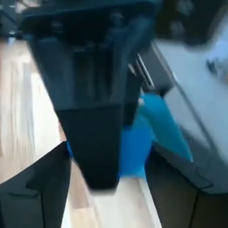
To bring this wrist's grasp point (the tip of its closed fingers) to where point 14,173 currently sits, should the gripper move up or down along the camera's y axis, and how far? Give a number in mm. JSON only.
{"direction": "down", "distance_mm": 67}

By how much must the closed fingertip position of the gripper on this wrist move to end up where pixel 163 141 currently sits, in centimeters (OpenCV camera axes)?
(9.9, 3.4, 30.7)

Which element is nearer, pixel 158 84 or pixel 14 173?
pixel 14 173

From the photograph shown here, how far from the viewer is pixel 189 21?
13.9 cm

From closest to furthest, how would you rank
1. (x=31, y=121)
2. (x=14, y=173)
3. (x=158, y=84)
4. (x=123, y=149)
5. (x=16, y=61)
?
(x=123, y=149)
(x=14, y=173)
(x=31, y=121)
(x=16, y=61)
(x=158, y=84)

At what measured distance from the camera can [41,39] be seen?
8.1 cm

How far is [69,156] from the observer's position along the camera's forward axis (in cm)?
9.1

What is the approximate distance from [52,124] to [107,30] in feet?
0.974

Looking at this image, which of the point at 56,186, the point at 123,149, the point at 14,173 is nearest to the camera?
the point at 56,186

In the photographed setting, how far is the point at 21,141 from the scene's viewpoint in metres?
0.310

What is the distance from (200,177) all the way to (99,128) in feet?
0.130

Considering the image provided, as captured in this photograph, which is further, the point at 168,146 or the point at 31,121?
the point at 168,146

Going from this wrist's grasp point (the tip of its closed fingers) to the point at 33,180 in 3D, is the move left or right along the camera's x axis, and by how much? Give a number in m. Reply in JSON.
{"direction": "left", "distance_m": 0.020}

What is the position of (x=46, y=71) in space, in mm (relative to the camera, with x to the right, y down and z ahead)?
(-28, -18, 83)

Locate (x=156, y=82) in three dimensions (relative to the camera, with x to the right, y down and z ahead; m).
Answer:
(0.103, -0.079, 0.533)

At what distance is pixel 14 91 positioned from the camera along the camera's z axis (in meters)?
0.360

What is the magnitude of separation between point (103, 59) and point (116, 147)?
37mm

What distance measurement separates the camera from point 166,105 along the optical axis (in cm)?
42.7

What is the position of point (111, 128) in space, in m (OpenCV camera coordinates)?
(-0.001, 0.006, 0.086)

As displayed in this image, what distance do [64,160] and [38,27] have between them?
5.5 centimetres

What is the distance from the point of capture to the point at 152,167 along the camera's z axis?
94 mm

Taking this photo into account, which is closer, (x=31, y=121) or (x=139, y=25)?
(x=139, y=25)

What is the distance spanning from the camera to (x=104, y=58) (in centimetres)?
8.7

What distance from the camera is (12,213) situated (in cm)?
3.8

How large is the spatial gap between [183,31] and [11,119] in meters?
0.290

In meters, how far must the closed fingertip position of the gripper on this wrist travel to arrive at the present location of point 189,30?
0.098

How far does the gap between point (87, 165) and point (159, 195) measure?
0.032 m
